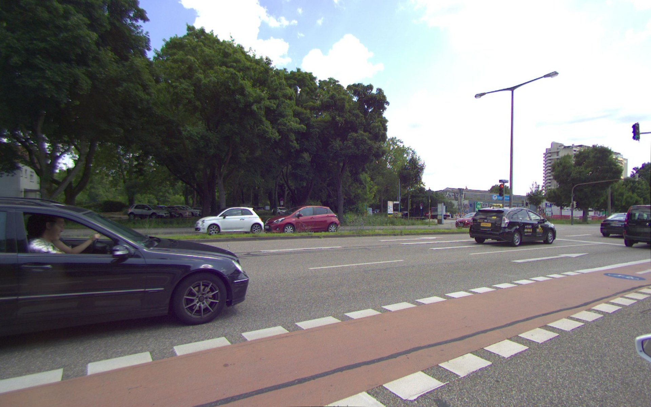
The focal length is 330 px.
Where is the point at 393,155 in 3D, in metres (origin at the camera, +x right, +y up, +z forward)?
(13.85, 10.30, 71.17)

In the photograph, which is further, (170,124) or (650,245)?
(170,124)

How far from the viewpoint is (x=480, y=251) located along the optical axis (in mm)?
10804

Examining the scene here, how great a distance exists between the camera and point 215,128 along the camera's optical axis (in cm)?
2376

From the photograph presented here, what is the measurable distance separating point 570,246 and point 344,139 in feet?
67.5

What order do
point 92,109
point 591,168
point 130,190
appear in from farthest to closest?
point 591,168 > point 130,190 > point 92,109

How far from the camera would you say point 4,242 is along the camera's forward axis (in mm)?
3993

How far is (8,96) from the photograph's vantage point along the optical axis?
1527 centimetres

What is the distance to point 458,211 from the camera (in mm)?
65802

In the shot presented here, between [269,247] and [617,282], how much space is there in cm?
860

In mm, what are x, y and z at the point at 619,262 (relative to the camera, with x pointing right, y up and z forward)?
(8188, -1528, 9361)

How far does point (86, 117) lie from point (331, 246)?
54.0ft

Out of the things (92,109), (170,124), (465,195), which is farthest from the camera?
(465,195)

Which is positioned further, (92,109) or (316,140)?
(316,140)

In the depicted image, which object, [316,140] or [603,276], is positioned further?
[316,140]

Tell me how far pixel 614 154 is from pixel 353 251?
193 feet

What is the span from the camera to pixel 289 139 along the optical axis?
83.0 feet

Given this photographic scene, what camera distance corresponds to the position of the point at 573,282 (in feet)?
22.0

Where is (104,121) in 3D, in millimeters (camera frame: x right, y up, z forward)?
(-12835, 4641, 19159)

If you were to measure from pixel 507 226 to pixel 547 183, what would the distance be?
6503 centimetres

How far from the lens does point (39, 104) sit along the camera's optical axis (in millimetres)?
16781

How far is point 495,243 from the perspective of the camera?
1360cm

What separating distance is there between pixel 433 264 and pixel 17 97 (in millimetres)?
19502
